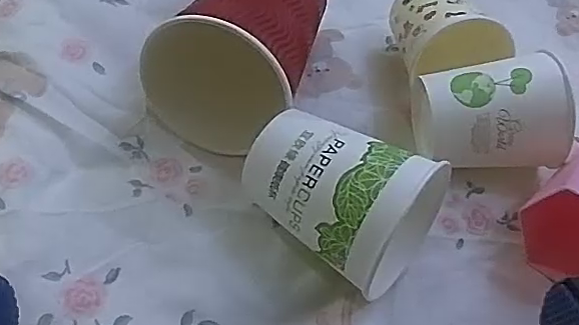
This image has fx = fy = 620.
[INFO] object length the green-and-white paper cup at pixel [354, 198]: 9.6 centimetres
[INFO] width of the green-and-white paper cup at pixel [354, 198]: 5.6 centimetres
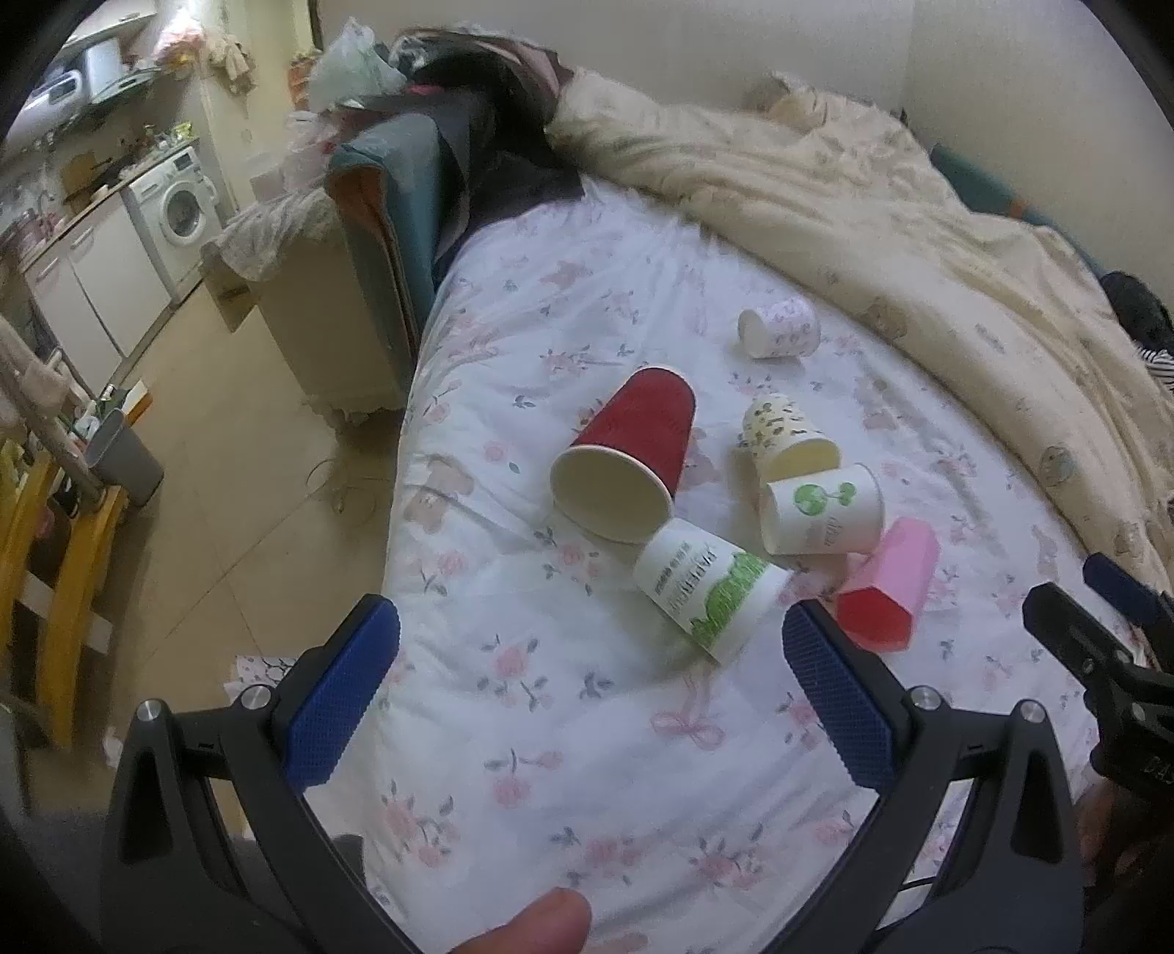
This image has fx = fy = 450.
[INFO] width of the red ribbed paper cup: 7.2 centimetres
